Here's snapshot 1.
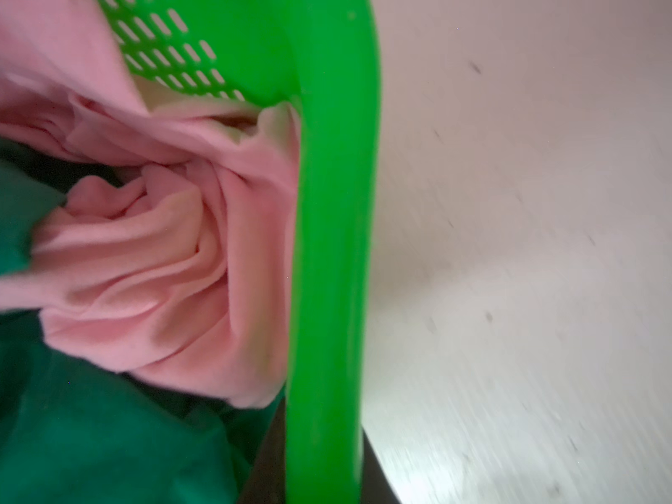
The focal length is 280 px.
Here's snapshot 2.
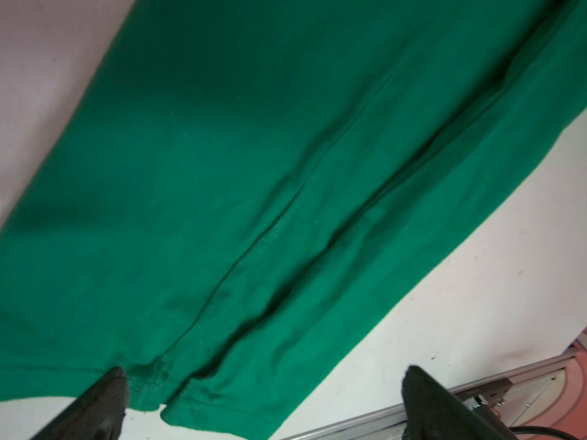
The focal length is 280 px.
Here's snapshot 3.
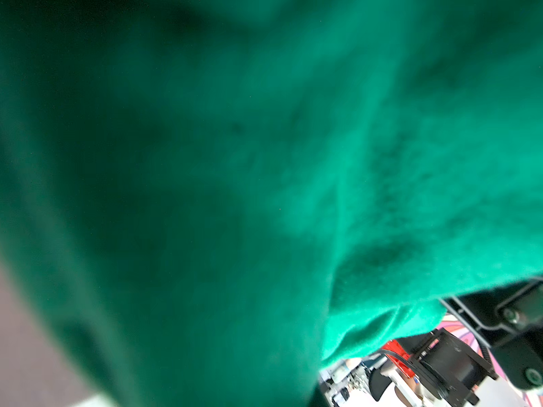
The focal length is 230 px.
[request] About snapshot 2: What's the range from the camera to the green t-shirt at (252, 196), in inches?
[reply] Relative to the camera, the green t-shirt at (252, 196) sits at a depth of 5.5 inches.
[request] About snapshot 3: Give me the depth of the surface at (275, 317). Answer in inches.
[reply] The surface at (275, 317) is at a depth of 3.1 inches.
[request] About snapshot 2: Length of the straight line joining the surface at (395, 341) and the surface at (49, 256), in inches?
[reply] The actual distance between the surface at (395, 341) and the surface at (49, 256) is close to 11.0 inches.
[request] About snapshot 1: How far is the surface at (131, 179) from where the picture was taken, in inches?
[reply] Along the camera's viewing axis, the surface at (131, 179) is 5.3 inches out.
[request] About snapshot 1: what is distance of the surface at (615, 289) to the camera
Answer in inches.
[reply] The surface at (615, 289) lies at roughly 5.2 inches from the camera.
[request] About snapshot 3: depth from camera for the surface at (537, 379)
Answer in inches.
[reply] The surface at (537, 379) has a depth from the camera of 4.6 inches.
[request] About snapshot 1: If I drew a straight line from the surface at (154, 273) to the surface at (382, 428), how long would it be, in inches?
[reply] In the real scene, the surface at (154, 273) and the surface at (382, 428) are separated by 5.1 inches, point to point.
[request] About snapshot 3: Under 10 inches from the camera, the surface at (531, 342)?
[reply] yes
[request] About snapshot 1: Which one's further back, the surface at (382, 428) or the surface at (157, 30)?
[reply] Seen from the camera, of the surface at (382, 428) and the surface at (157, 30) the further one is the surface at (382, 428).
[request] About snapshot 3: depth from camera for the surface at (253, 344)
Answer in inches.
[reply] The distance between the lens and the surface at (253, 344) is 2.9 inches.
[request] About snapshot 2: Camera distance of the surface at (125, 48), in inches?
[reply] Looking through the camera, the surface at (125, 48) is about 3.7 inches away.
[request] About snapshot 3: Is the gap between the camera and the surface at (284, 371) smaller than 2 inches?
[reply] no
